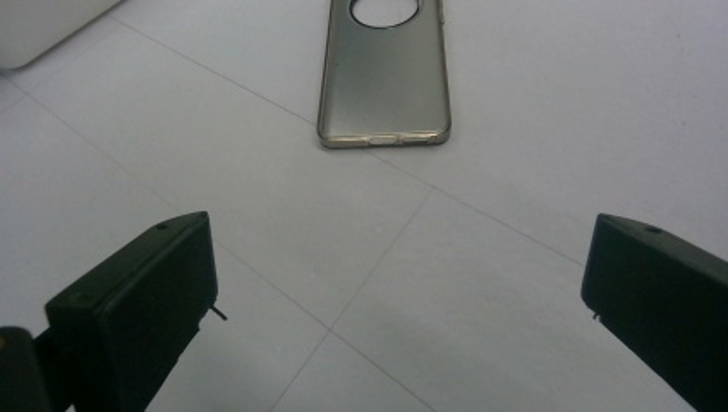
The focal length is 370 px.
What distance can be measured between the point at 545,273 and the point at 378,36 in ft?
0.629

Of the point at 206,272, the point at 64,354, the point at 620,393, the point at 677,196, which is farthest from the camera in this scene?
the point at 677,196

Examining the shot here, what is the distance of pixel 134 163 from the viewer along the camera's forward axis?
0.242 meters

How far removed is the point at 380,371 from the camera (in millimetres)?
168

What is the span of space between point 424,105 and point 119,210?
198 millimetres

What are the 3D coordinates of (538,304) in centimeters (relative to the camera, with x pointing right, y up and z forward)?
(8.1, -4.6, 17.2)

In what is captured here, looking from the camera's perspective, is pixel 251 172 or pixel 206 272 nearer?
pixel 206 272

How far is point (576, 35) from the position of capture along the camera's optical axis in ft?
0.808

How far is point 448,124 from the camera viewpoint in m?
0.220

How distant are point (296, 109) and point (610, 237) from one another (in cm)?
20.3

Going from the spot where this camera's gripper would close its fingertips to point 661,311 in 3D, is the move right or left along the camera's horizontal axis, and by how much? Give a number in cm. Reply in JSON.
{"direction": "right", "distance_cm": 4.9}

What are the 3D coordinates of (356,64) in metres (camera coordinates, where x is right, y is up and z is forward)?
(-0.005, 0.096, 0.253)

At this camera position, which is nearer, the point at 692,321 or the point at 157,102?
the point at 692,321

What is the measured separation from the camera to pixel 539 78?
0.233 meters

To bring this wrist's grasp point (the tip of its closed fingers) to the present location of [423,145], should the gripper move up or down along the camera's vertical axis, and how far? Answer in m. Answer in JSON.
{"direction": "up", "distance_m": 0.042}

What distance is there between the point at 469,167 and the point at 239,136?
0.145 m

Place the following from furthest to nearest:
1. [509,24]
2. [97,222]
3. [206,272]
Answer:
[509,24] > [97,222] > [206,272]

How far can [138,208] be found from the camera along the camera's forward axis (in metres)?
0.225

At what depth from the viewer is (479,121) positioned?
22.3 centimetres

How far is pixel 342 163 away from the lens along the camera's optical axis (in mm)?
221

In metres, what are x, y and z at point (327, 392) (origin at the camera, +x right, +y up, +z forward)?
(-0.016, -0.084, 0.167)

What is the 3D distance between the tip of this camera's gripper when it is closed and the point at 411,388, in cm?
9.1

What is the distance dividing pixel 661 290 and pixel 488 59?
20.9 centimetres

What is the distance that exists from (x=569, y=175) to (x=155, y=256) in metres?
0.200

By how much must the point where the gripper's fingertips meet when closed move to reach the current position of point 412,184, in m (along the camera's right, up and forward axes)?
(0.019, 0.018, 0.097)

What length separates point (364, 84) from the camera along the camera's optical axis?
0.802ft

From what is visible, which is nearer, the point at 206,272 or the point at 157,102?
the point at 206,272
